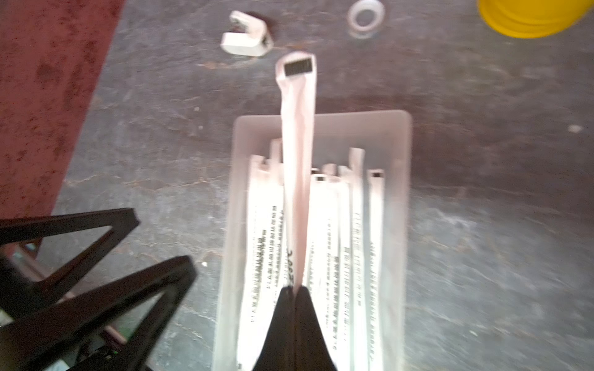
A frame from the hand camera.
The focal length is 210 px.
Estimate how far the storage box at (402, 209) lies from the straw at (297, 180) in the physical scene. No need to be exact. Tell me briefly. Approximately 18 cm.
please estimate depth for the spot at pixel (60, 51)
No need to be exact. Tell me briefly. Somewhere near 38 cm.
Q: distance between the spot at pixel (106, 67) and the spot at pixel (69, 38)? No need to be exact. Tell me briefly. About 7 cm, straight-line.
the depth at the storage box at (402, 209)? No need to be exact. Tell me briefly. 23 cm, roughly.
